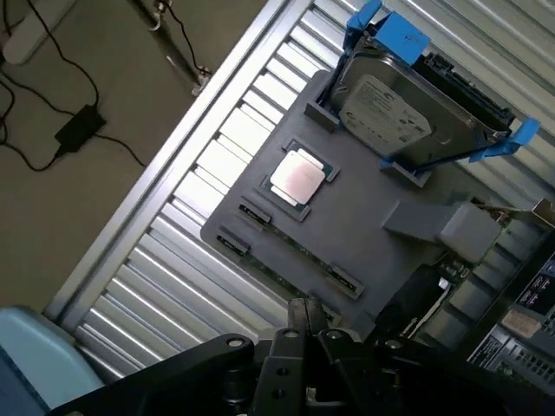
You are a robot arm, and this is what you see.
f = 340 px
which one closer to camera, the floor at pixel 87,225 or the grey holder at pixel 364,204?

grey holder

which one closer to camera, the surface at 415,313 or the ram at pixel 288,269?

surface at 415,313

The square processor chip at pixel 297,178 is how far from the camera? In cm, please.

32.4

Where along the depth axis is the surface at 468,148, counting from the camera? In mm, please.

219

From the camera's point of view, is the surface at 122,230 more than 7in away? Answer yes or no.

Yes

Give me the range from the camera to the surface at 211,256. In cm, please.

34.9

